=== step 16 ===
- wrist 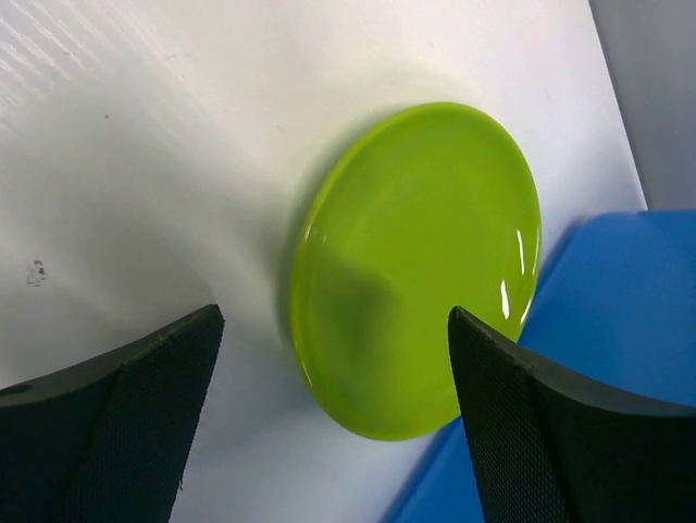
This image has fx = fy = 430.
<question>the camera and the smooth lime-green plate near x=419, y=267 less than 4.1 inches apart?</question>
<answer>no</answer>
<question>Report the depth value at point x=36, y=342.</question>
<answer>roughly 4.7 inches</answer>
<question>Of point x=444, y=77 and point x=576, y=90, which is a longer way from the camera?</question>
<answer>point x=576, y=90</answer>
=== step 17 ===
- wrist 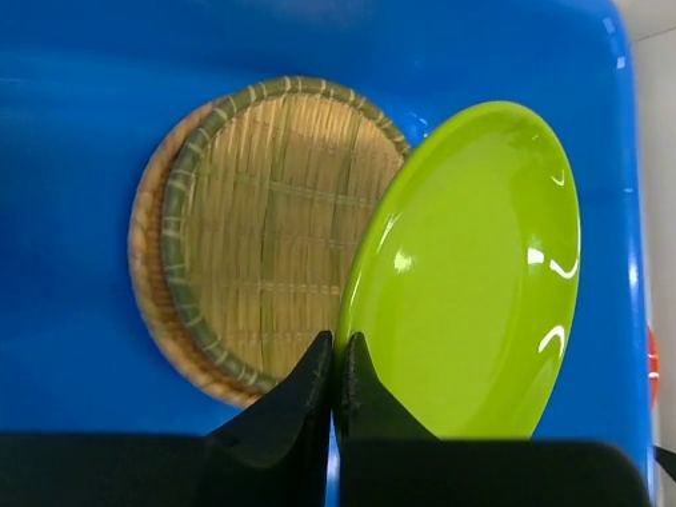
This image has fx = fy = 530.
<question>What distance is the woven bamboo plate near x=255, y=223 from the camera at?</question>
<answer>roughly 11.2 inches</answer>
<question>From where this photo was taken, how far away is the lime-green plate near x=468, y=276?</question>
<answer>roughly 7.9 inches</answer>
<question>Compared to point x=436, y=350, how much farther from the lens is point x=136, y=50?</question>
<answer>roughly 2.0 inches</answer>
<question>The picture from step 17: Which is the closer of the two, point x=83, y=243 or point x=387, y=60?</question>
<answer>point x=83, y=243</answer>
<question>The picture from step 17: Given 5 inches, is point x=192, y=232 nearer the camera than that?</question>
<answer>no</answer>
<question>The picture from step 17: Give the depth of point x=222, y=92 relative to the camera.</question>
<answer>roughly 11.5 inches</answer>
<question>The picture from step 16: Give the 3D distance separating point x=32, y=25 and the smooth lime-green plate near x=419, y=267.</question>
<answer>roughly 6.2 inches</answer>
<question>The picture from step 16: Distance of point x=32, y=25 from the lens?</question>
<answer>roughly 4.2 inches</answer>
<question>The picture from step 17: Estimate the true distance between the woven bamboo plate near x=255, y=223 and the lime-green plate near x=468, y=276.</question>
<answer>roughly 5.1 inches</answer>
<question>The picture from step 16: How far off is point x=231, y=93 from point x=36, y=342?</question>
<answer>roughly 3.7 inches</answer>
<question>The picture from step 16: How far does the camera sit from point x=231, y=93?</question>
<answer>roughly 5.5 inches</answer>
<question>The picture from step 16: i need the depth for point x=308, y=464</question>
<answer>roughly 7.4 inches</answer>
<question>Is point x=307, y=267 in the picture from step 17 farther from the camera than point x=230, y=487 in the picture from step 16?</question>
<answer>yes</answer>
